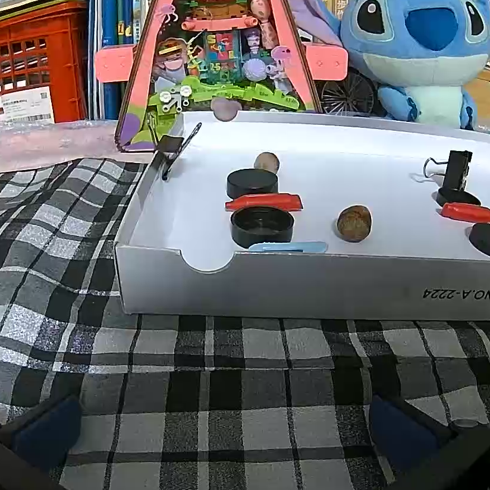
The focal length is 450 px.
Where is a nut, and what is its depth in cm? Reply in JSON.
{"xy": [354, 224], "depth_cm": 23.2}
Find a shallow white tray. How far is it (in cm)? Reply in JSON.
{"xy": [379, 290], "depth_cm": 17.8}
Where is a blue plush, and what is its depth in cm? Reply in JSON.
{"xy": [418, 40], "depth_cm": 30.8}
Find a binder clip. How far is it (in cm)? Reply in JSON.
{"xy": [178, 147], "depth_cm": 27.7}
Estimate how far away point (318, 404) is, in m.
0.15
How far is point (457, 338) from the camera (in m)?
0.18
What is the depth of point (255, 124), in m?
0.35
